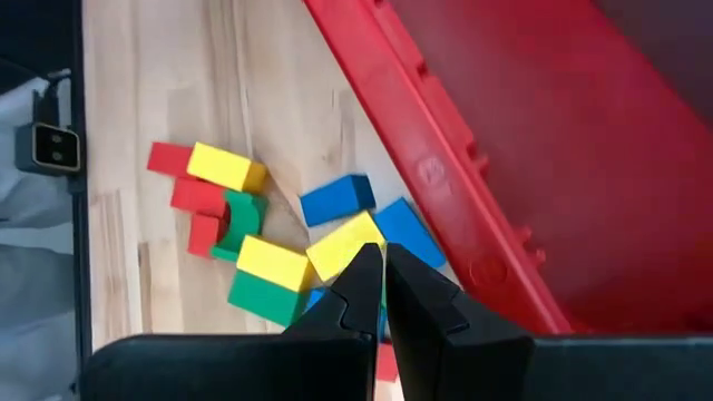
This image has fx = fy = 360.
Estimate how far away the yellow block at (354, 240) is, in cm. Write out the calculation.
Real size ≈ 6.1 cm
Edge pixels: (314, 266), (377, 226)
Apparent size = √((377 - 314)² + (266 - 226)²) = 75 px
Distance from the camera = focal length × real size / apparent size = 360 × 6.1 / 75 = 29.3 cm
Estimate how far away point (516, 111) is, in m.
0.28
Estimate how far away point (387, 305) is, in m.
0.10
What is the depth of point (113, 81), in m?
0.41
